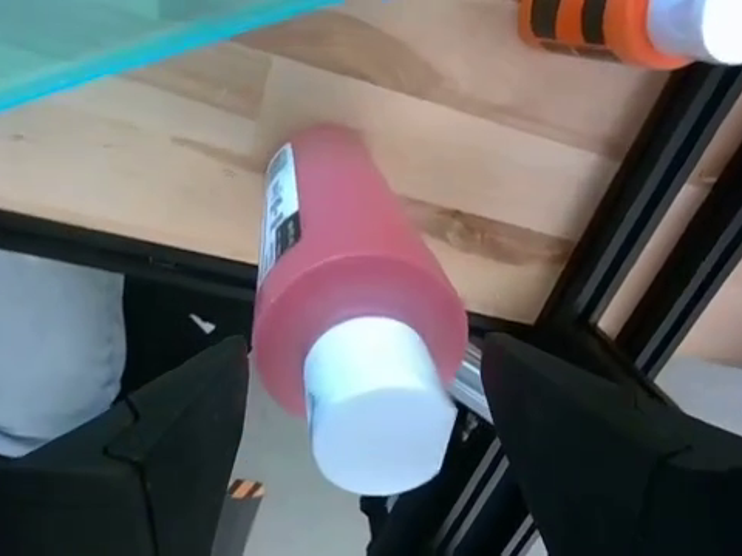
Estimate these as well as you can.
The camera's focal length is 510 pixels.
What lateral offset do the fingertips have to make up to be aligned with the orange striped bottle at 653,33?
Right by 3.1 in.

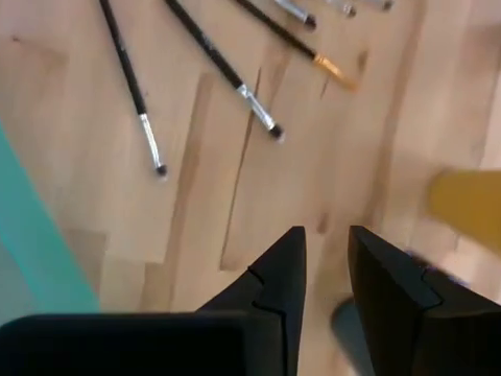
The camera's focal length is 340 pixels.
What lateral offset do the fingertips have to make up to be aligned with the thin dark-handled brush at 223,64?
Left by 2.8 in.

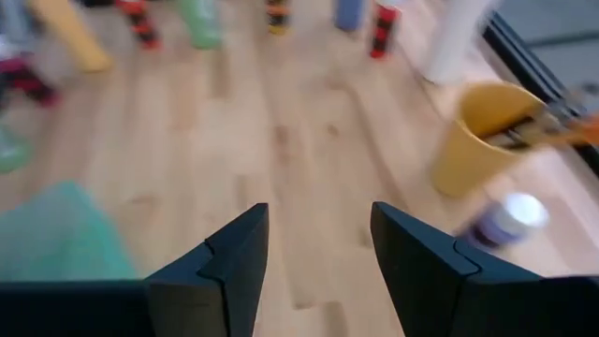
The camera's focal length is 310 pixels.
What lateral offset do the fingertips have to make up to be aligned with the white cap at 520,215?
Right by 5.9 in.

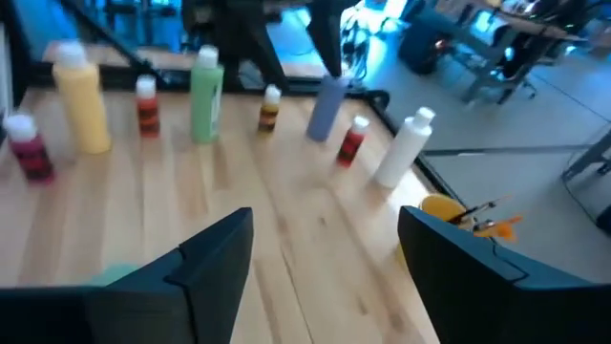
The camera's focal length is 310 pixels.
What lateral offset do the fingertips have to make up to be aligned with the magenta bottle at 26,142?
Left by 13.8 in.

